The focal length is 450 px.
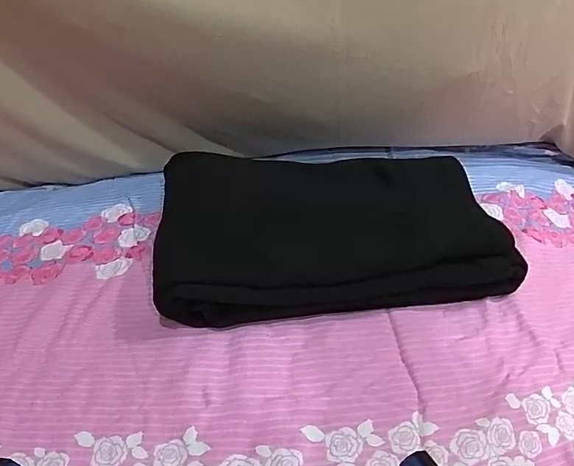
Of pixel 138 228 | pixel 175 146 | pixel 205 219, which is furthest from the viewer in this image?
pixel 175 146

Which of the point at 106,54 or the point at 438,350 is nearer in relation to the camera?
the point at 438,350

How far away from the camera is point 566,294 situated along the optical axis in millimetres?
372

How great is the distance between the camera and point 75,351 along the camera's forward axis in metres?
0.307

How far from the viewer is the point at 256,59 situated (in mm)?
423

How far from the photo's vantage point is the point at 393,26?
0.408 m

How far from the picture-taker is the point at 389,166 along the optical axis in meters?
0.447

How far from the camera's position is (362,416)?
0.866 ft

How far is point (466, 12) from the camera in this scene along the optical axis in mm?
401

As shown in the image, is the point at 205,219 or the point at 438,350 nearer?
the point at 438,350

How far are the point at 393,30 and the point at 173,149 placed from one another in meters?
0.287

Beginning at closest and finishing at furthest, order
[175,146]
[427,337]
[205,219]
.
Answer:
1. [427,337]
2. [205,219]
3. [175,146]

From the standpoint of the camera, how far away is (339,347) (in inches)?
12.40

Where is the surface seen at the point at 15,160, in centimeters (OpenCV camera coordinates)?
(-34.1, -11.0, 50.7)

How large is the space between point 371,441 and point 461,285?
15.4 centimetres

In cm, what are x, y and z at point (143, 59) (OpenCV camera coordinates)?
(-13.3, -17.8, 41.6)

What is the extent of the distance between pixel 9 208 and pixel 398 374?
504 mm

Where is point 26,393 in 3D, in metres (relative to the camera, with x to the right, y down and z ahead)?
(-0.184, 0.109, 0.269)

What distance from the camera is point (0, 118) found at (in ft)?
1.502

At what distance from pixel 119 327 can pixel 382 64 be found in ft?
1.156

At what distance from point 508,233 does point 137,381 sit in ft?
1.082

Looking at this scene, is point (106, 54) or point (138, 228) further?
point (138, 228)

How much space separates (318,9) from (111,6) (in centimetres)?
18.8
